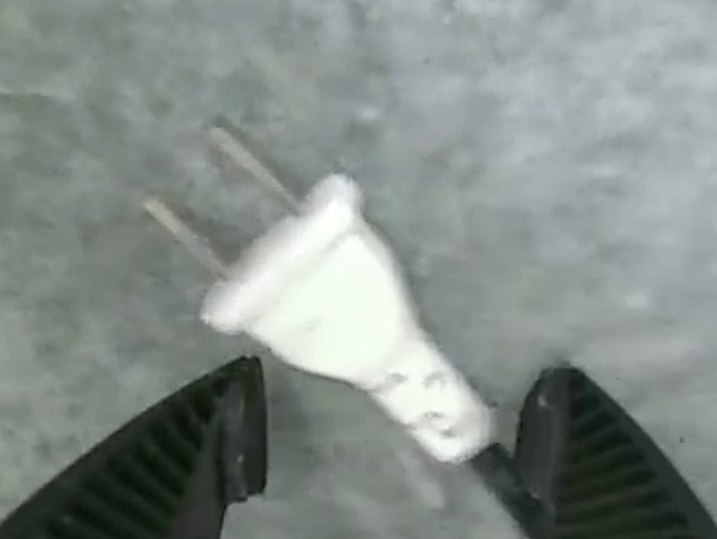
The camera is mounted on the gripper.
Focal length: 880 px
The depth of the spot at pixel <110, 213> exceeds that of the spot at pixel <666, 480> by 2 centimetres.
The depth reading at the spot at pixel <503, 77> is 11 centimetres.
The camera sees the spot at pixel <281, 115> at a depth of 11 centimetres.
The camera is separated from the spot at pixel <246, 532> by 13 centimetres.
